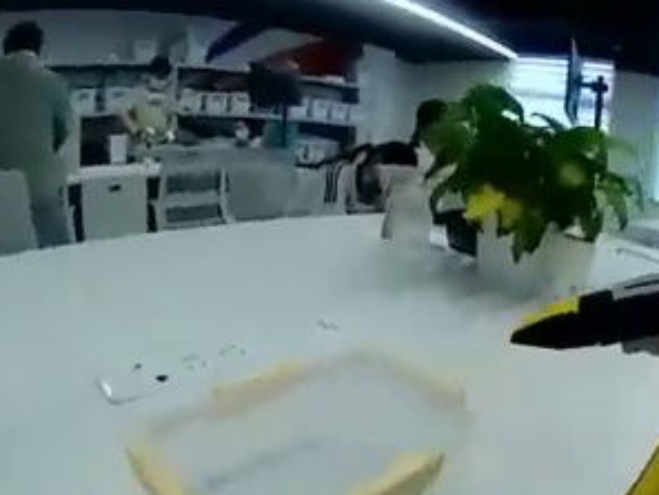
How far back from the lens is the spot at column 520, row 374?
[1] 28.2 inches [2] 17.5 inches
2
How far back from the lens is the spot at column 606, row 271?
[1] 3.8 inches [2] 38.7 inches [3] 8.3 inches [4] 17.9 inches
2
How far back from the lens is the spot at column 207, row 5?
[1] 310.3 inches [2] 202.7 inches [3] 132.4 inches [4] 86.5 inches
2
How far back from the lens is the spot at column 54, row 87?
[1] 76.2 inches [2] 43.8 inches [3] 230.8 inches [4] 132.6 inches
1
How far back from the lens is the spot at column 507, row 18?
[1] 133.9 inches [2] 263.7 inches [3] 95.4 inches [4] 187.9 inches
4
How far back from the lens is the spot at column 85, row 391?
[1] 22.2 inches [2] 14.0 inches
2
